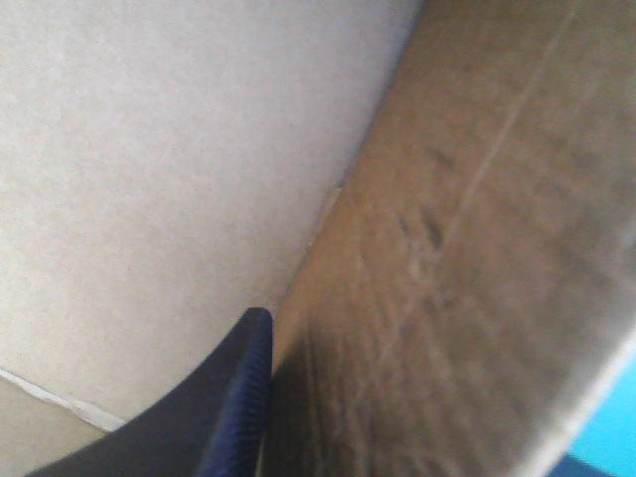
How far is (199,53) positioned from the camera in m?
0.18

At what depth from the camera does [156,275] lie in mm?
193

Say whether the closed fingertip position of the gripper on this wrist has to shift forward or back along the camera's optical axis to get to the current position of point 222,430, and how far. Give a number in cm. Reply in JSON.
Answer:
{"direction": "back", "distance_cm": 5.2}

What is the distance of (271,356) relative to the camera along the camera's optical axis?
11.3 cm

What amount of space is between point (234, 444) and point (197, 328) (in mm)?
130

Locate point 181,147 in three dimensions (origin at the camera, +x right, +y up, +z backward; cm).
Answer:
(-5.1, 2.6, -18.5)

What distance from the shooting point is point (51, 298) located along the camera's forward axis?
0.19 metres

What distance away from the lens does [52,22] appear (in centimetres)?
17.3

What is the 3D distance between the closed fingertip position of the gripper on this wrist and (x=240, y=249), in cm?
8.1

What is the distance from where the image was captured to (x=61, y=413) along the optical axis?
199mm

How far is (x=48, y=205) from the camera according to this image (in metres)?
0.18

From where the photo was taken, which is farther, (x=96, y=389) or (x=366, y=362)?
(x=96, y=389)

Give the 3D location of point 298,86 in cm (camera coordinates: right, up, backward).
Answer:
(-0.7, 4.8, -18.5)

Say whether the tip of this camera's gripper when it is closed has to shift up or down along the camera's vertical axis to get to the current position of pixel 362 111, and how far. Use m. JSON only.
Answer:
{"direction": "up", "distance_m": 0.072}

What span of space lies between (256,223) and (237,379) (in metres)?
0.11

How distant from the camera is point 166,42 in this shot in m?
0.18

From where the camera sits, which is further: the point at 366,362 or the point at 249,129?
the point at 249,129

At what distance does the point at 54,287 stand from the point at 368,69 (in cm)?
14.6

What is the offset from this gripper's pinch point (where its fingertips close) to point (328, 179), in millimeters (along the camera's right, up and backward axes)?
(3, 46, -70)

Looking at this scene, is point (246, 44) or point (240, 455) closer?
point (240, 455)

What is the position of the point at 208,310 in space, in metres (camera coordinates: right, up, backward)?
(-0.044, -0.038, -0.197)

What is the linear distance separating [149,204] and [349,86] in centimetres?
8.8

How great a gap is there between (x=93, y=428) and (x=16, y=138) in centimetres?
11.8

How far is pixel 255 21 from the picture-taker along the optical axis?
179mm
